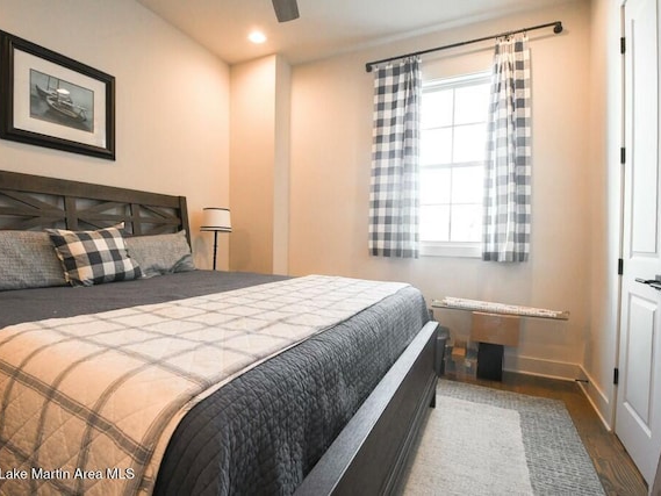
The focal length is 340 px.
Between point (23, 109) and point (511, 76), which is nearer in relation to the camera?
point (23, 109)

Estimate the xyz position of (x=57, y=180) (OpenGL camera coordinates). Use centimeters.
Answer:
(-178, 44, -214)

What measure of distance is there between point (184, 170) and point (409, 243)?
7.16 feet

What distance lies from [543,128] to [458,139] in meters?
0.63

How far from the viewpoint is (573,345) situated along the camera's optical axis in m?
2.63

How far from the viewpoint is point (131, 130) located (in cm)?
264

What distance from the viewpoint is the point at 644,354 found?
1.61 m

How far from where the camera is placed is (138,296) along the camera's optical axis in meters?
1.51

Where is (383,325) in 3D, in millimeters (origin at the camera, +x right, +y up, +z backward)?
(216, -316, -1376)

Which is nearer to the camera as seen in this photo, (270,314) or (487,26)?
(270,314)

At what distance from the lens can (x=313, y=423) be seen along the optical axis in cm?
81

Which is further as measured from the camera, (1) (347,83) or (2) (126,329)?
(1) (347,83)

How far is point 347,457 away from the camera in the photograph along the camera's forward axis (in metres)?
0.82

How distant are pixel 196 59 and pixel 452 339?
3.51m

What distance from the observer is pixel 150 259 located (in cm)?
232

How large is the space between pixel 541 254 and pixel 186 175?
3.13 m

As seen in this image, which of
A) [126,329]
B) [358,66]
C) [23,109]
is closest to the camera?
[126,329]

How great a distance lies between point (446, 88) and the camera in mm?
3050

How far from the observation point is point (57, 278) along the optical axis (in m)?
1.81

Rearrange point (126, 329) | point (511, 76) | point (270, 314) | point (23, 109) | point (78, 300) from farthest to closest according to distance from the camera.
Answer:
point (511, 76) → point (23, 109) → point (78, 300) → point (270, 314) → point (126, 329)

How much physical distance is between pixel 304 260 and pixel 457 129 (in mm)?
1905

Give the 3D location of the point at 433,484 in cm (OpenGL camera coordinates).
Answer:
(44, -101, -145)

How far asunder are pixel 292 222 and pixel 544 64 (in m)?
2.56
